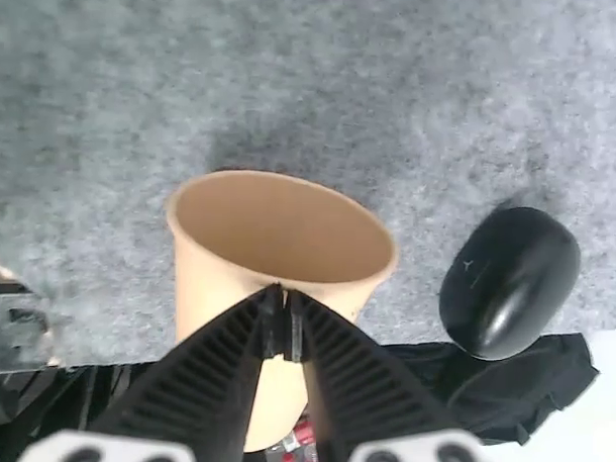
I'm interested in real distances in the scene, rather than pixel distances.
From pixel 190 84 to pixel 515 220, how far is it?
0.490 feet

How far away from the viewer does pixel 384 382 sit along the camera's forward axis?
0.094 metres

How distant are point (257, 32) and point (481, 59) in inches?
3.59

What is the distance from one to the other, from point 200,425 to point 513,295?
15.4cm

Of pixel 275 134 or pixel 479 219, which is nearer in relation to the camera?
pixel 275 134

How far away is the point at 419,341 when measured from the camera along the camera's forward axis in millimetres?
250

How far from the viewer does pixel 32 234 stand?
6.45 inches

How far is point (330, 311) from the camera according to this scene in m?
0.117

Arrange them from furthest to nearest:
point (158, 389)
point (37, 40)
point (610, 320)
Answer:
point (610, 320) → point (37, 40) → point (158, 389)

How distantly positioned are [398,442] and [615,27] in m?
0.206

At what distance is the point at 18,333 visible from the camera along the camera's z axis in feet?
0.592

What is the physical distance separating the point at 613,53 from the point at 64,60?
0.220 m

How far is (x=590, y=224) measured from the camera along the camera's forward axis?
9.77 inches

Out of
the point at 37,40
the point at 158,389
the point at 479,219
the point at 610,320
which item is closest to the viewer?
the point at 158,389

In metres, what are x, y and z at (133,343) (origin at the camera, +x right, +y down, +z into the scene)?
(-0.075, 0.048, 0.198)

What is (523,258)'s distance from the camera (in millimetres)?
195

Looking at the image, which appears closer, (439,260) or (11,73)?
(11,73)

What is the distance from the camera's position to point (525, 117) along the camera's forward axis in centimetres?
20.3

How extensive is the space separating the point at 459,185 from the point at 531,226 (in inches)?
1.37

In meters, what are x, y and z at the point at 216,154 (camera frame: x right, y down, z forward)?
(-0.034, -0.029, 0.170)

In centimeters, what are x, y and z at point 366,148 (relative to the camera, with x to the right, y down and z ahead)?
(2.4, -3.4, 18.7)

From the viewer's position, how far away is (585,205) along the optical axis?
0.788 feet

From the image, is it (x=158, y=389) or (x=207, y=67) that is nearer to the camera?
(x=158, y=389)
